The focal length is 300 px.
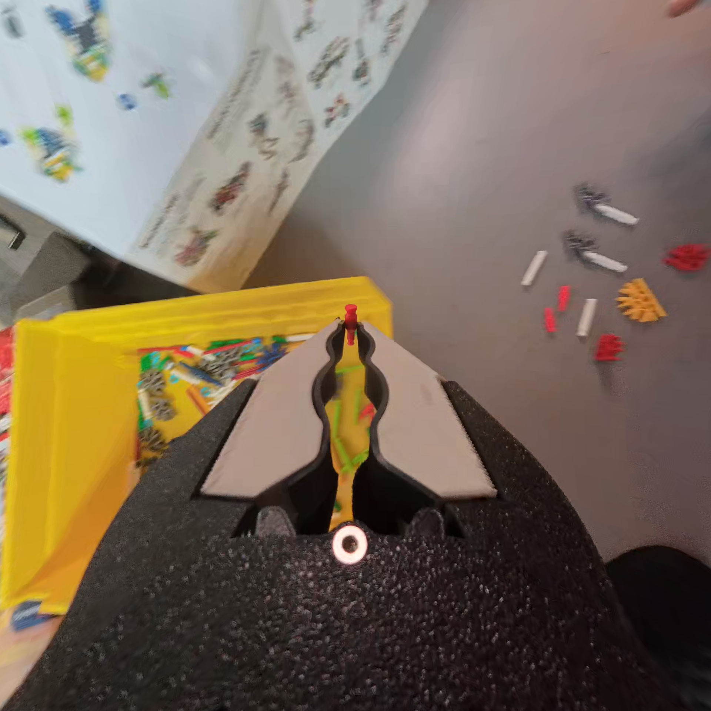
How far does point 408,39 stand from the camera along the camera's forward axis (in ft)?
1.025

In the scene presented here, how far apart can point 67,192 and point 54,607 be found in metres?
0.275

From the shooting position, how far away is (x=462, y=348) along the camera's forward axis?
0.281 meters

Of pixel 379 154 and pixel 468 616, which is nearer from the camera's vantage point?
pixel 468 616

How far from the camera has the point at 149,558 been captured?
5.4 cm

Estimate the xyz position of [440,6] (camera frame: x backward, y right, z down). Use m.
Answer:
(-0.309, 0.088, -0.362)

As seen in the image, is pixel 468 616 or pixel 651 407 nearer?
pixel 468 616

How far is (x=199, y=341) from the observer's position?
12.43 inches

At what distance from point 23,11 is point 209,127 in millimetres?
78

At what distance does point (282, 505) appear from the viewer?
0.065 meters

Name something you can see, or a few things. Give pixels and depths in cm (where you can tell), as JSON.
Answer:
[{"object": "orange connector", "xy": [639, 306], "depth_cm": 25.4}, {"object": "short red rod", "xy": [350, 316]}]

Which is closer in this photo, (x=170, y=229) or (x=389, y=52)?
(x=170, y=229)

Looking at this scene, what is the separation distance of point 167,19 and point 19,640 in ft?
1.609

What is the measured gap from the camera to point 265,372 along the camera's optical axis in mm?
102

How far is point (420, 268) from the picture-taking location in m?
0.294

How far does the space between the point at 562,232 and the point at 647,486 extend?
0.754ft

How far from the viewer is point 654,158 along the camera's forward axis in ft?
0.871

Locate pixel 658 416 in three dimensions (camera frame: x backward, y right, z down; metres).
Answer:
(-0.250, 0.254, 0.051)
